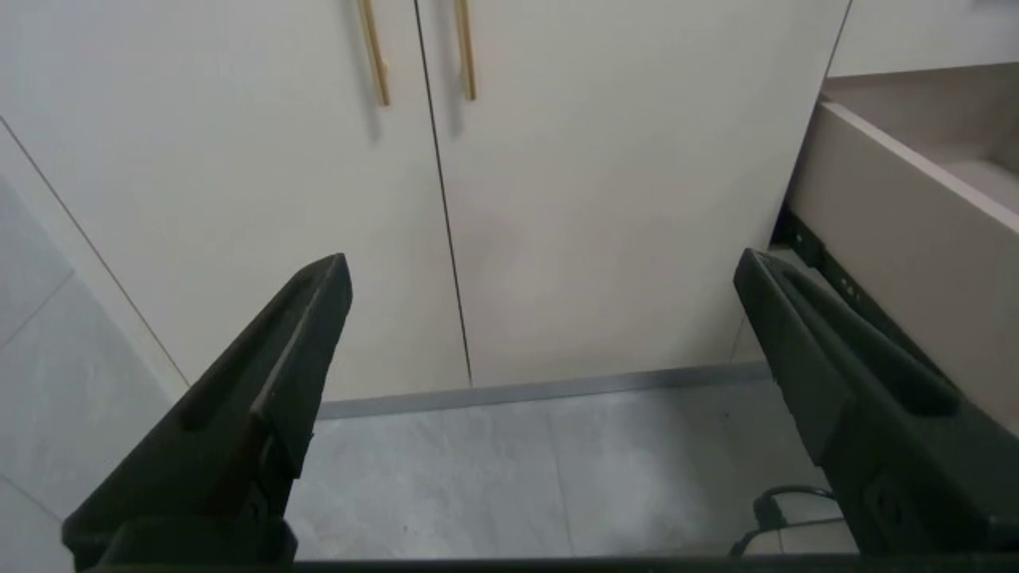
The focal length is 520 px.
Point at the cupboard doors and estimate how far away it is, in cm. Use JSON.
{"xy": [607, 193], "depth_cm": 59.7}
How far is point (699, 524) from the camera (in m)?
0.723
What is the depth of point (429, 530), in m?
0.739
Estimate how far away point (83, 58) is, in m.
0.456
